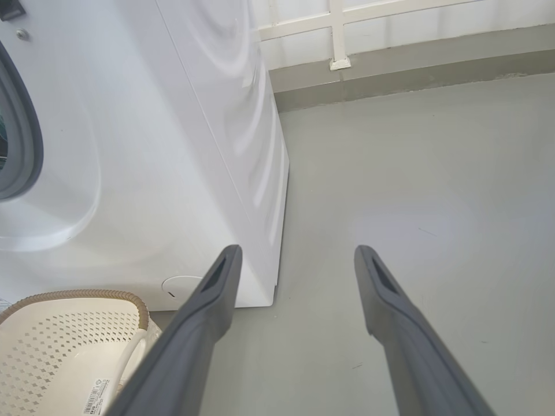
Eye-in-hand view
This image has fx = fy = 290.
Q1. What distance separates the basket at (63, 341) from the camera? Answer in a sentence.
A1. In camera coordinates, the basket at (63, 341) has a depth of 47.0 cm.

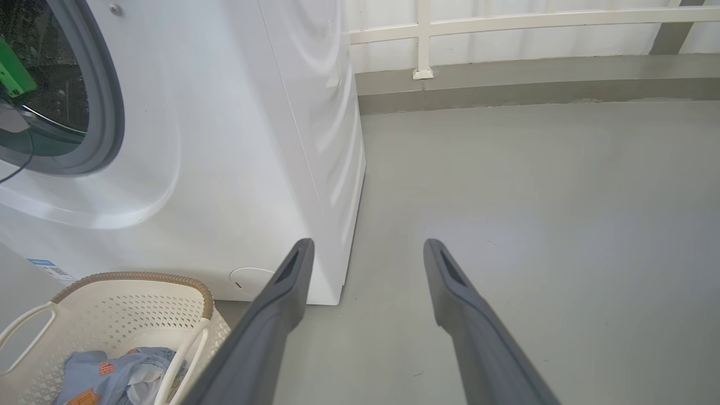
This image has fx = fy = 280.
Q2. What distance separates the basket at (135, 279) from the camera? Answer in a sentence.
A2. In camera coordinates, the basket at (135, 279) has a depth of 39.3 cm.

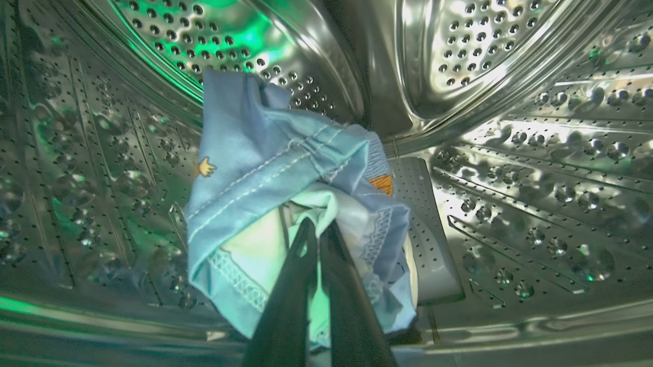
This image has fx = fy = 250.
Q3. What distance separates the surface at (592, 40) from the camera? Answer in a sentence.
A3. In camera coordinates, the surface at (592, 40) has a depth of 19.2 cm.

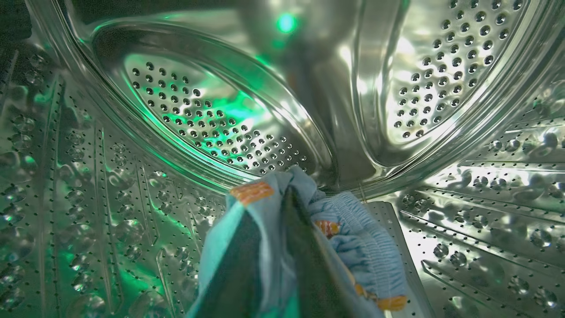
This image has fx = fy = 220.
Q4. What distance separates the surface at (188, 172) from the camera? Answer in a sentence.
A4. In camera coordinates, the surface at (188, 172) has a depth of 28.8 cm.

